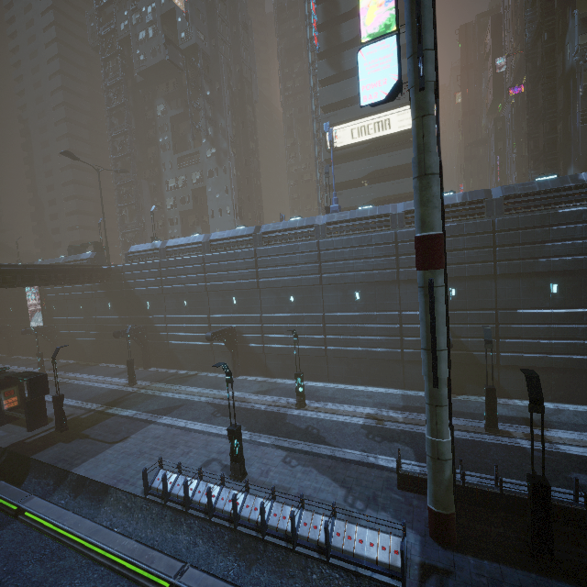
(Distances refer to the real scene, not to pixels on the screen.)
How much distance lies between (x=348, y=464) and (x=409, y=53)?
1641 centimetres

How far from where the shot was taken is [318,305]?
24.6 metres

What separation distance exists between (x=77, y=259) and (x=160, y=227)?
15084 mm

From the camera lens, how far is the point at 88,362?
37.9 m

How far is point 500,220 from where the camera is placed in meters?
18.7

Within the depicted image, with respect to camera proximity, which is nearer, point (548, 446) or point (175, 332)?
point (548, 446)

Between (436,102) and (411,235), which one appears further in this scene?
(411,235)

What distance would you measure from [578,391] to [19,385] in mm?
38522

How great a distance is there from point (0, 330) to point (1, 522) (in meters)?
43.7

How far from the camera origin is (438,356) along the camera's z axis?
922 centimetres

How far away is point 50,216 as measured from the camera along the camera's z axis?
6334 cm

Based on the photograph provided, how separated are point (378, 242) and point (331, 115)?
20.8 m

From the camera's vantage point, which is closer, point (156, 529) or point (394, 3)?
point (394, 3)

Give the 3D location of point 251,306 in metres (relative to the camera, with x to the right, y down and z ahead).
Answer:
(-3.88, 1.24, 27.30)

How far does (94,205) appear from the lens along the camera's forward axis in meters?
61.9

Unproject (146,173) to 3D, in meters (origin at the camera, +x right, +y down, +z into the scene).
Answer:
(-25.89, -21.05, 51.62)

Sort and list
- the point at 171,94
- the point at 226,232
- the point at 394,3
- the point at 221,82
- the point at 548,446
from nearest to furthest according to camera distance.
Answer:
1. the point at 394,3
2. the point at 548,446
3. the point at 226,232
4. the point at 221,82
5. the point at 171,94

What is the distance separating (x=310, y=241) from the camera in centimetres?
2420

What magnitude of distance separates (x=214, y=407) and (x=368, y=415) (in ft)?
36.2

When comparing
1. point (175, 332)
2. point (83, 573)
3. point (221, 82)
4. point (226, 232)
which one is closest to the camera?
point (83, 573)

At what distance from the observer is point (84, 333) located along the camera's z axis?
3788 cm

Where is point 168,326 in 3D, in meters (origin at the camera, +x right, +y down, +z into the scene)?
(-13.50, 3.51, 31.64)

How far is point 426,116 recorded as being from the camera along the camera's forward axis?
884cm
